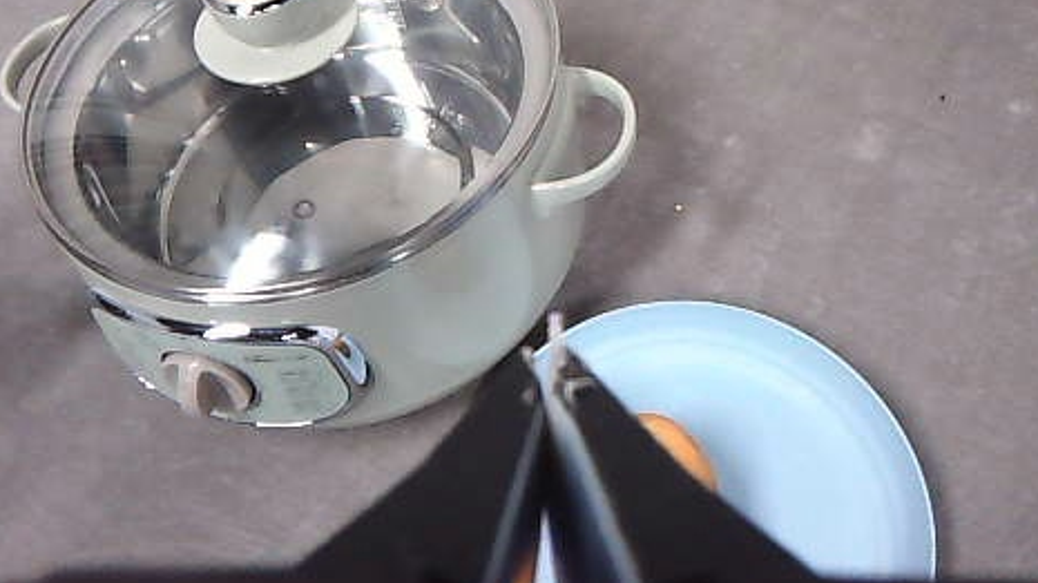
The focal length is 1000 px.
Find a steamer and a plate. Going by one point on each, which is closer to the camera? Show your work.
Steamer: pixel (311, 164), depth ≈ 56.8 cm
Plate: pixel (800, 432), depth ≈ 46.0 cm
Depths: 46.0 < 56.8
Answer: plate
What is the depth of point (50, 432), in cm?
50.4
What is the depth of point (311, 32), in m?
0.411
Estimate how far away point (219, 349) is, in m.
0.395
